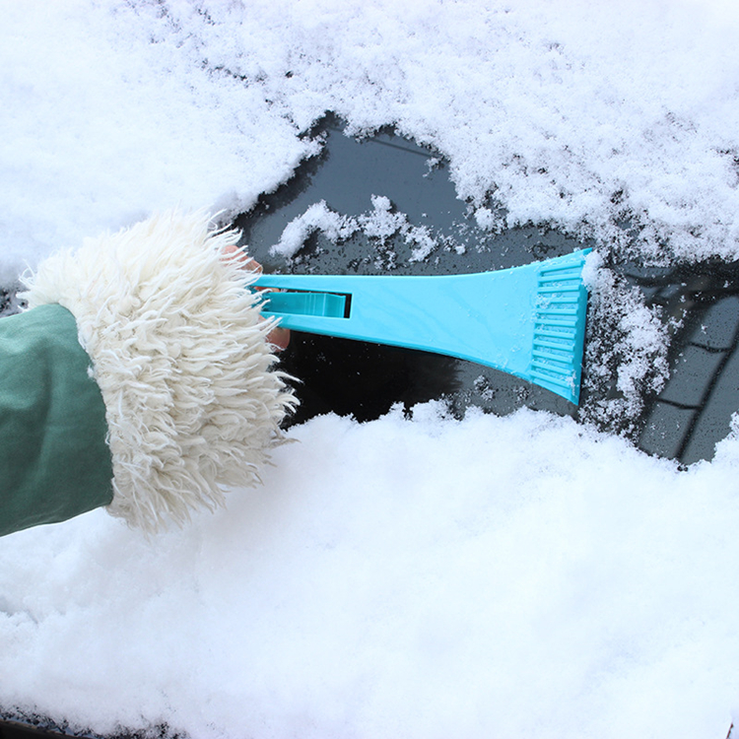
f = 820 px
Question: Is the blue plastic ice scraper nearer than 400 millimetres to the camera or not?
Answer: no

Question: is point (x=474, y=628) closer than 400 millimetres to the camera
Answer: no

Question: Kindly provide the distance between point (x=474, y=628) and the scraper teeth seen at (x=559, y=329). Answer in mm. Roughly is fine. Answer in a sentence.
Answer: The distance separating point (x=474, y=628) and the scraper teeth seen at (x=559, y=329) is roughly 193 millimetres.

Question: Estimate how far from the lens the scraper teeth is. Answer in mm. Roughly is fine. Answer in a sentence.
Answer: From where the picture was taken, the scraper teeth is about 521 millimetres away.

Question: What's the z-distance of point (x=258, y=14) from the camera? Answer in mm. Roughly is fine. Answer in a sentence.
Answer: Point (x=258, y=14) appears at a camera distance of 576 millimetres.

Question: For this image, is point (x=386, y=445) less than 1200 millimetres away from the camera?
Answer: yes

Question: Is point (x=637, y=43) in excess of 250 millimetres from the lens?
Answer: yes

